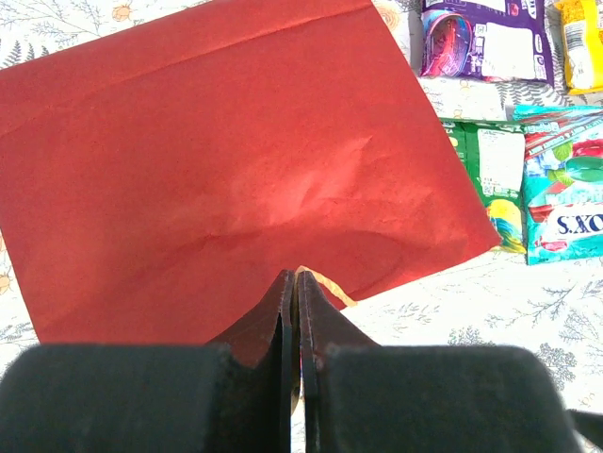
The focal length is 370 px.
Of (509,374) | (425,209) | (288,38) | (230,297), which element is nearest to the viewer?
(509,374)

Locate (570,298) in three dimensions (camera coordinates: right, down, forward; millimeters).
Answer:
(300, 75, 406)

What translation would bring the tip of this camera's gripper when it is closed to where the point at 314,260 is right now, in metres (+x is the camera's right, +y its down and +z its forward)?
(0.010, -0.001, 0.083)

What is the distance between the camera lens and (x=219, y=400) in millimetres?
35

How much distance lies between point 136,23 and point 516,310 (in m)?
0.52

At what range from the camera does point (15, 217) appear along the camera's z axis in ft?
0.81

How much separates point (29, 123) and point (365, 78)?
240 mm

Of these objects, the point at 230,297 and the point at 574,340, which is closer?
the point at 230,297

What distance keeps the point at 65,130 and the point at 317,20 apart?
202 mm

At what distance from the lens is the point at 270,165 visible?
9.81 inches

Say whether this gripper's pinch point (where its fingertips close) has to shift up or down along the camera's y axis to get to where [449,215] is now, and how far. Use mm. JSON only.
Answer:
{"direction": "up", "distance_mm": 29}

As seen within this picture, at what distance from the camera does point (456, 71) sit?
1.334ft

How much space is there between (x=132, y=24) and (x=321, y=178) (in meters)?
0.31

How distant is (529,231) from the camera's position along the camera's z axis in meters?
0.40

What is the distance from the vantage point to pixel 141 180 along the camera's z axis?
24.3 cm

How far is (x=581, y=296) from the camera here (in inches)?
16.05

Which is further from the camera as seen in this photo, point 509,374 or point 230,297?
point 230,297

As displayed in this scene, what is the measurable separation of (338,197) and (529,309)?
11.48 inches

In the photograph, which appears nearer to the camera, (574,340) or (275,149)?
(275,149)

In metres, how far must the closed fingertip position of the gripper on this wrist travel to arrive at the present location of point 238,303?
0.09

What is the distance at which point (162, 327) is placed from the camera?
225mm

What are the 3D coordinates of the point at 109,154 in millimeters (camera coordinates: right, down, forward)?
(-131, -52, 245)

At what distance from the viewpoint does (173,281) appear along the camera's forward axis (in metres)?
0.23

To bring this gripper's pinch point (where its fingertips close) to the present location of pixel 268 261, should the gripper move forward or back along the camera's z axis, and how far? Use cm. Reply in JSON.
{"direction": "forward", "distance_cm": 8.4}

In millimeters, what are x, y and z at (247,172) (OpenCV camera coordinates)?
(-38, -40, 247)

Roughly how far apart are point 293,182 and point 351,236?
54 millimetres

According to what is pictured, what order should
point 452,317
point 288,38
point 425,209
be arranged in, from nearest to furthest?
point 425,209
point 288,38
point 452,317
